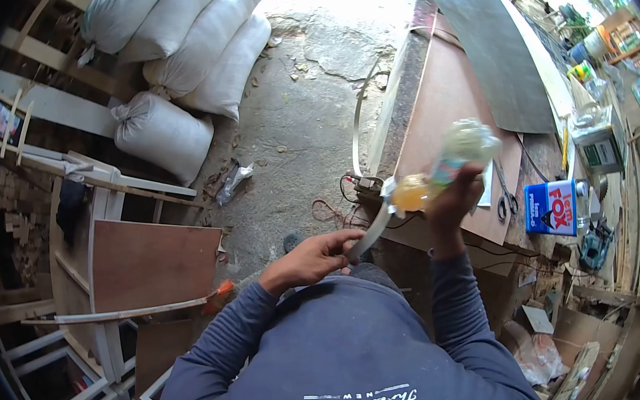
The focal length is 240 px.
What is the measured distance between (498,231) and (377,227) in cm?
49.8

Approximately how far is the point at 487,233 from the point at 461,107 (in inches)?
15.56

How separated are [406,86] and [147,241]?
1.268 m

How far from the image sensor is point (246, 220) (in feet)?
4.763

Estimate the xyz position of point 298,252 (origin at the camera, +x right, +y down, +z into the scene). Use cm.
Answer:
(-3.4, 8.1, 36.5)

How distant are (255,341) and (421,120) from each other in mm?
663

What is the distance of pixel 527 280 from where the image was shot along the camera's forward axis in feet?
4.340

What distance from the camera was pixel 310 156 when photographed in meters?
1.441

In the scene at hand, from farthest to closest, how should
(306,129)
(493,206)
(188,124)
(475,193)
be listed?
1. (306,129)
2. (188,124)
3. (493,206)
4. (475,193)

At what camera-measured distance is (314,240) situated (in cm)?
38.0

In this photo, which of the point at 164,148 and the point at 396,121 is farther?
the point at 164,148

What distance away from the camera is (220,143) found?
146.3 cm

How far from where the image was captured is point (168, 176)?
1.314 meters

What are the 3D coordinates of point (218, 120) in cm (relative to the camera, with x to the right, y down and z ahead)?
(-69.3, -54.4, 147.0)

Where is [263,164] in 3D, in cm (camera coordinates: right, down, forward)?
(-35.4, -22.1, 145.6)

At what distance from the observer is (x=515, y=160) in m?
0.603

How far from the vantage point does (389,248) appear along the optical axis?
1.406 metres

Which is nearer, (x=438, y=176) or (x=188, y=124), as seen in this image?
(x=438, y=176)

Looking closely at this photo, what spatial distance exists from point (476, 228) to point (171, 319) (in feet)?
7.055

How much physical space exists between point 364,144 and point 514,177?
92.5 centimetres

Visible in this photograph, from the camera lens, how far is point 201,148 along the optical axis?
1.336 m

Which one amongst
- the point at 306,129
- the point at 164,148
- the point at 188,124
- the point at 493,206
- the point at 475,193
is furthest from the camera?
the point at 306,129
